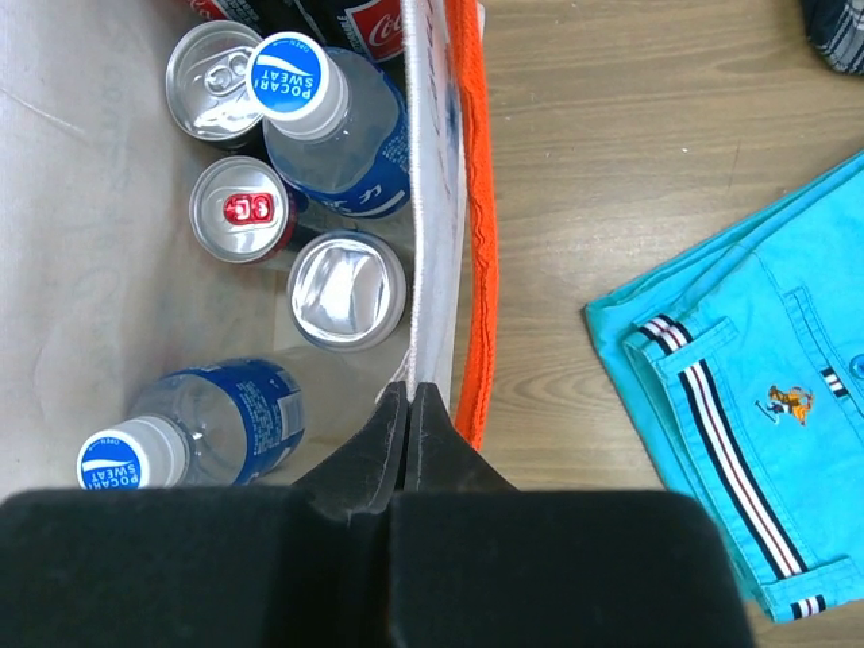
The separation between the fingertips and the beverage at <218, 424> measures 11.7 centimetres.
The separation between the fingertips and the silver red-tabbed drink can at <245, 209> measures 15.7 centimetres.
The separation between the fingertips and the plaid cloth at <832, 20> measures 36.3 centimetres.
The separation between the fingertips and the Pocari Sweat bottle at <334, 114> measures 10.6 centimetres.
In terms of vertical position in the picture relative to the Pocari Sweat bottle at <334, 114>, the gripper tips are further down.
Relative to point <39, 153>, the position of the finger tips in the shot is lower.
